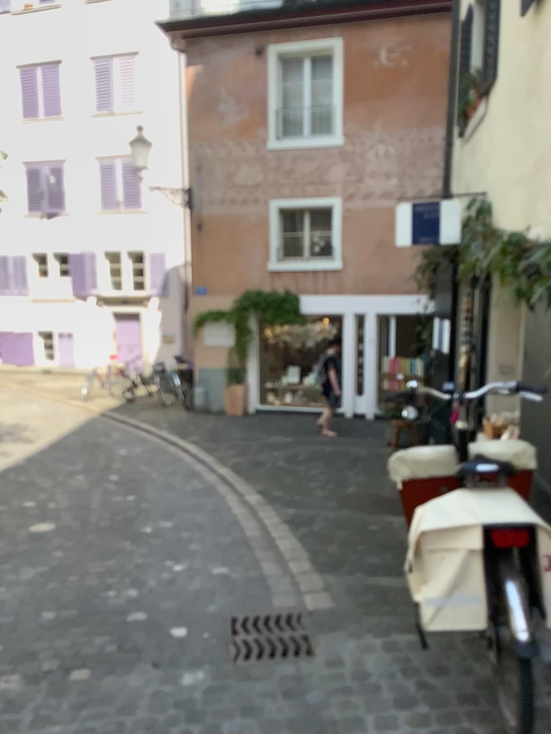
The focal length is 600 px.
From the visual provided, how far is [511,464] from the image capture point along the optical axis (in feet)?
6.77

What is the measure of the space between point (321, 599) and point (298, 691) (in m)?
0.83

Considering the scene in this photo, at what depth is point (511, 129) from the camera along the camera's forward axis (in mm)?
4414

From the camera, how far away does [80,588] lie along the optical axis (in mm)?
3436

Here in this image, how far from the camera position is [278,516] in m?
4.78

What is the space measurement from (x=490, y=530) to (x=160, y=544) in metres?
2.84

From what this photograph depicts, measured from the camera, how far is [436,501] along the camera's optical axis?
6.80 ft

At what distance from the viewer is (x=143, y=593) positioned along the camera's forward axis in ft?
10.9

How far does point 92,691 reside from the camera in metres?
2.39

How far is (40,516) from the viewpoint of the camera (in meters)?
4.93

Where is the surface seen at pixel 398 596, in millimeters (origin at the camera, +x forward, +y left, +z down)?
(3109, -635, 1204)

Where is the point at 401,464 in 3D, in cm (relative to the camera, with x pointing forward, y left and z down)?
(296, -62, 49)

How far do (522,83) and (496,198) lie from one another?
849 mm

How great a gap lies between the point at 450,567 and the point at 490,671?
31.6 inches

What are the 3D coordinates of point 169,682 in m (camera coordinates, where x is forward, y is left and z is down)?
(2.44, 0.44, 1.30)

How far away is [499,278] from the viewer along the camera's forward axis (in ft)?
11.4

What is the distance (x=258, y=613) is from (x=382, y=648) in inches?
27.4
